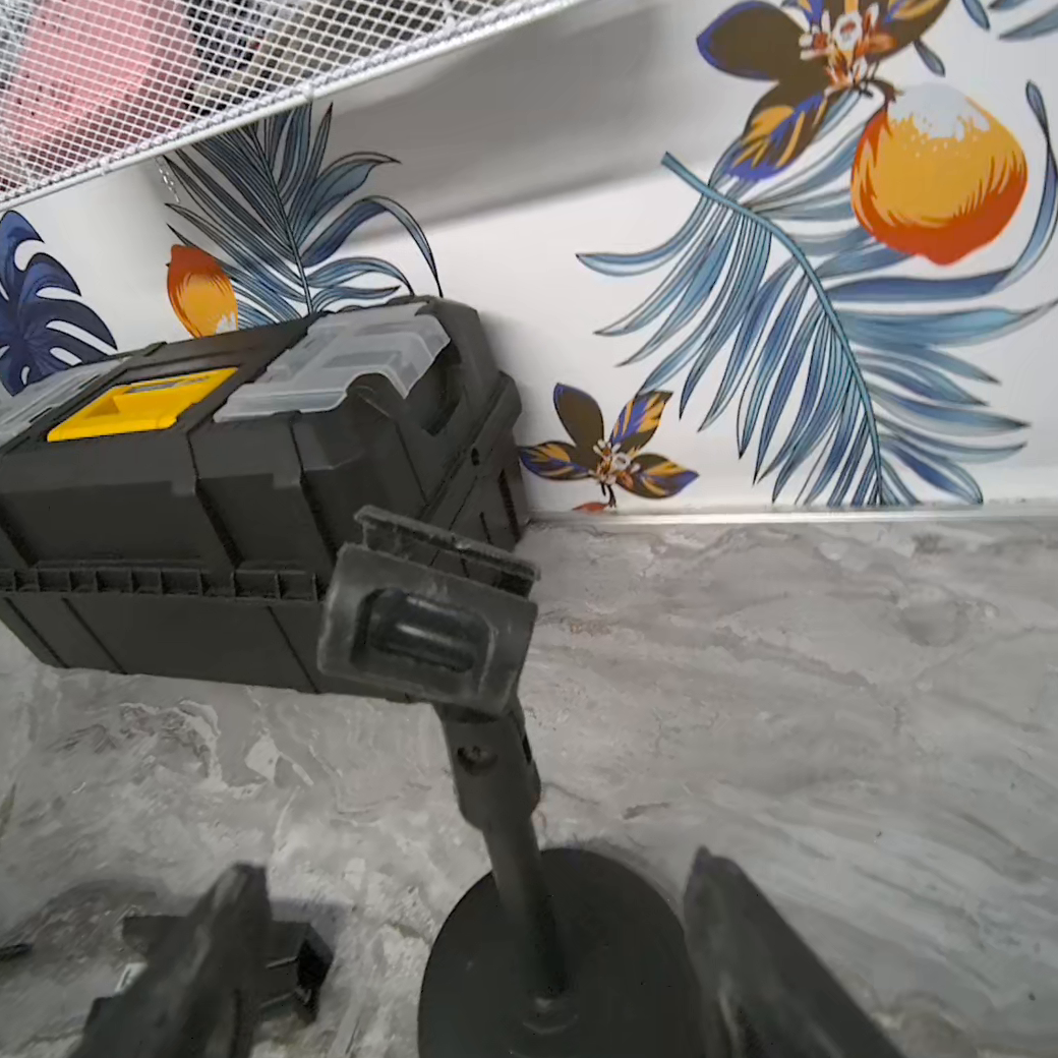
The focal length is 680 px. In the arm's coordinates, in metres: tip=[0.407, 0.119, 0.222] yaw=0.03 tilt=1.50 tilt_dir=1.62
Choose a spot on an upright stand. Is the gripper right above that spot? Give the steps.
Upright stand: at (557, 983)
Going straight down, the gripper lands: below the picture
Offset right in the picture ≈ -0.023 m
Offset up in the picture ≈ 0.086 m
Picture right, in the arm's axes = (cos(yaw), sin(yaw)) = (cos(0.03), sin(0.03)) = (1.000, 0.030)
Picture up, in the arm's axes = (-sin(yaw), cos(yaw)) = (-0.030, 1.000)
Move = offset right × picture right + offset up × picture up = -0.023 × (1.000, 0.030) + 0.086 × (-0.030, 1.000) = (-0.026, 0.085) m
New position = tip + move = (0.407, 0.119) + (-0.026, 0.085) = (0.381, 0.204) m
Length of the move = √((-0.026)² + 0.085²) = 0.089 m
Lined up (within 0.02 m)? 0.089 ≥ 0.02, so no
